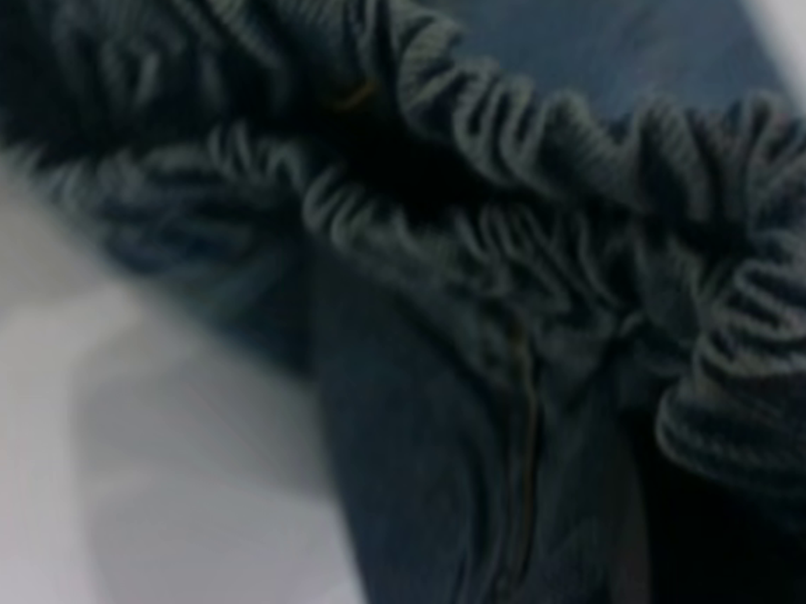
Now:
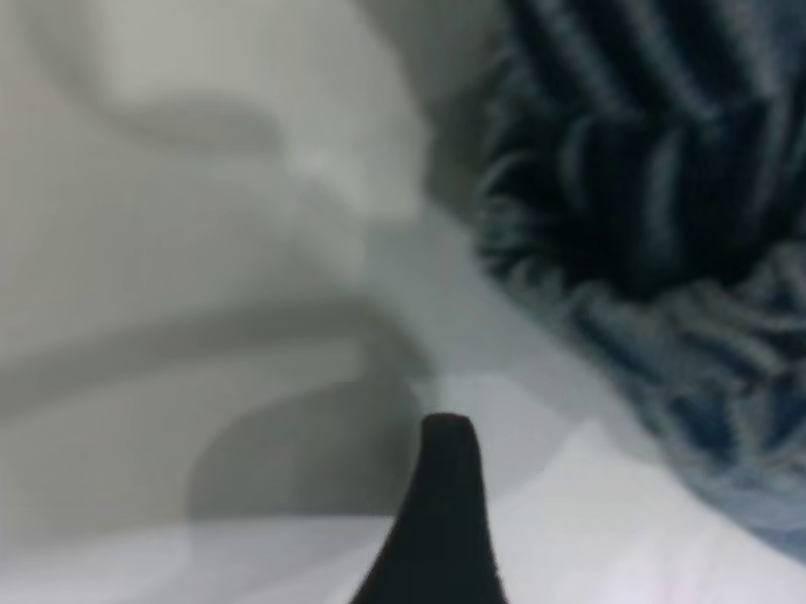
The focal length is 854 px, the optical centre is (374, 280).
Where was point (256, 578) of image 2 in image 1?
out of view
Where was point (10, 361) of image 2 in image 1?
out of view
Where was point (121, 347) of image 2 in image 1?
out of view
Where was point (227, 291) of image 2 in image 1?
out of view
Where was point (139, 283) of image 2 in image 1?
out of view
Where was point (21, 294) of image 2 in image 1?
out of view
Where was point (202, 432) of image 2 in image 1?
out of view
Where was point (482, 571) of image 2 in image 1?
on the gripper
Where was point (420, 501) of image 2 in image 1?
on the gripper
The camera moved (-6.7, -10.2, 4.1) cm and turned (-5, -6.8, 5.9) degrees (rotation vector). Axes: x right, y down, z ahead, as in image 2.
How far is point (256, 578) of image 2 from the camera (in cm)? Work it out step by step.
In image 1: out of view, so can't triangulate
Depth: about 13.1 cm
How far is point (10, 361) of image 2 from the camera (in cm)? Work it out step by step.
In image 1: out of view, so can't triangulate
Depth: about 10.5 cm
